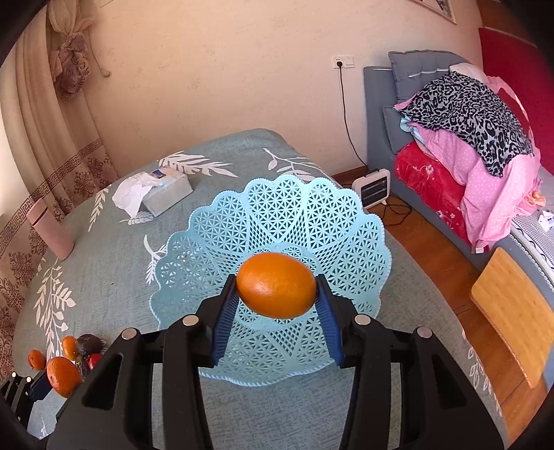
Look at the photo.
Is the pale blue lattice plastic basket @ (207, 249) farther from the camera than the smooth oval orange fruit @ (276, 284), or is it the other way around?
the pale blue lattice plastic basket
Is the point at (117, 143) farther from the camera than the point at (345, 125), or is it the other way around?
the point at (345, 125)
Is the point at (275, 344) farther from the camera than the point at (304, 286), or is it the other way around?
the point at (275, 344)
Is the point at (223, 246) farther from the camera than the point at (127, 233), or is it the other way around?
the point at (127, 233)
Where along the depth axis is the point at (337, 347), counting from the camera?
6.7 cm
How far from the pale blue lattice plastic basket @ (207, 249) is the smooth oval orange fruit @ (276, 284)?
16.0 cm
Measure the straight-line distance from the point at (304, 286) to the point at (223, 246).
16.5 cm
